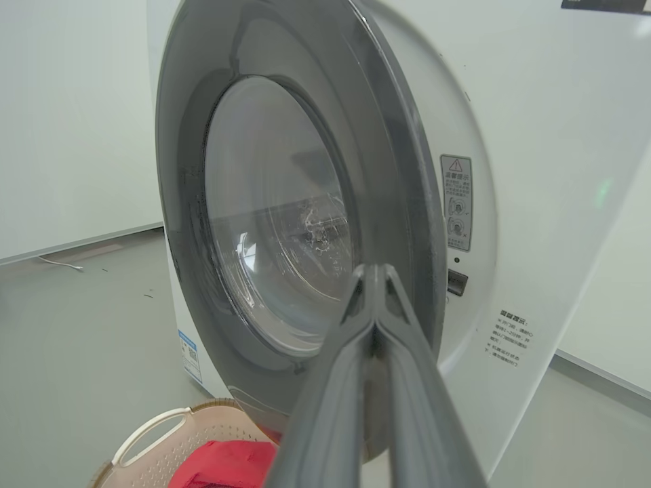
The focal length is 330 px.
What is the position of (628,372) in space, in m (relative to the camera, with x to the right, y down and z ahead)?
(0.693, 0.292, 0.652)

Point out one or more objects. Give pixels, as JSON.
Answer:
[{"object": "door", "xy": [186, 169]}]

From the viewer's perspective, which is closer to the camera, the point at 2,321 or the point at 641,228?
the point at 641,228

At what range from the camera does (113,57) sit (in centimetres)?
101.5

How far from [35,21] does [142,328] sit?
808 mm

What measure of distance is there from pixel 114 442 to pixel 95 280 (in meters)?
0.635

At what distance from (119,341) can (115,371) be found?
0.106m

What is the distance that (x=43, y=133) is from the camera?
0.982 metres

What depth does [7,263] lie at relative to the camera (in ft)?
3.401

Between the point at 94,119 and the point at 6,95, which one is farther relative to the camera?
the point at 94,119

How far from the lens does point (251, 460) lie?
415 mm

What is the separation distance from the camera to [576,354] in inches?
28.73

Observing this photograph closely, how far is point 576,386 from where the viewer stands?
0.717 meters

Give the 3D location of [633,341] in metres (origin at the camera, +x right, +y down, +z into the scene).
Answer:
(0.678, 0.214, 0.633)

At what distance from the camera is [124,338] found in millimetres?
828

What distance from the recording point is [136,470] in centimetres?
39.2

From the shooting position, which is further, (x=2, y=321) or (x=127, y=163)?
(x=127, y=163)

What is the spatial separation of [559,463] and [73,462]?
849 millimetres
